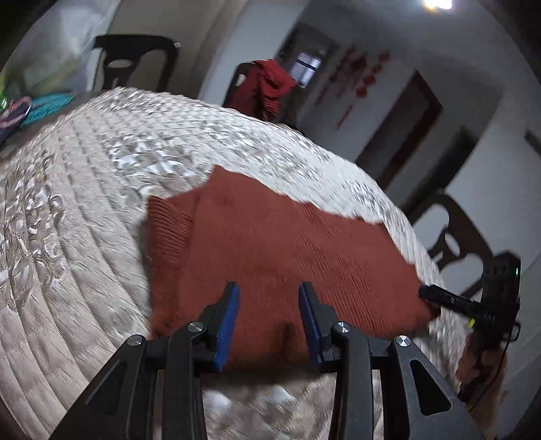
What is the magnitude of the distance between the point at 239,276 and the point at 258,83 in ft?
3.66

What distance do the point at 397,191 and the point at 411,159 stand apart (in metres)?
0.54

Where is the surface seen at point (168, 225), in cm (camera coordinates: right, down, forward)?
(-7.1, -0.5, 13.8)

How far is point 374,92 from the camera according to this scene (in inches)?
72.78

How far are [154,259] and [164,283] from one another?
2.0cm

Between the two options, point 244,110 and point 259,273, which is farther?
point 244,110

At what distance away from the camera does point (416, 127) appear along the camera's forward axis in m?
2.15

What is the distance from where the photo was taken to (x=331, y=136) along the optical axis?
2.51 metres

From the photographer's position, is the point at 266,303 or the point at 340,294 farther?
the point at 340,294

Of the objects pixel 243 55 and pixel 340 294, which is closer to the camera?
pixel 340 294

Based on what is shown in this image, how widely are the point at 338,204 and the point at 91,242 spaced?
13.89 inches

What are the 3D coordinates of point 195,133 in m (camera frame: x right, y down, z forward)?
(-0.122, -0.167, 0.308)

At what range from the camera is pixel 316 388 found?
121 mm

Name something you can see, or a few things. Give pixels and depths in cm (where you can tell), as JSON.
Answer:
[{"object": "rust knit", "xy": [270, 244], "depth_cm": 17.6}, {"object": "quilt", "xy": [84, 237]}]

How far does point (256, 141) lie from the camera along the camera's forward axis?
39.2 centimetres

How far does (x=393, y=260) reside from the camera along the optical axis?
26.4 cm

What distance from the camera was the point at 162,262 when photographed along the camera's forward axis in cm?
12.4

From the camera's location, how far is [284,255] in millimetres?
174
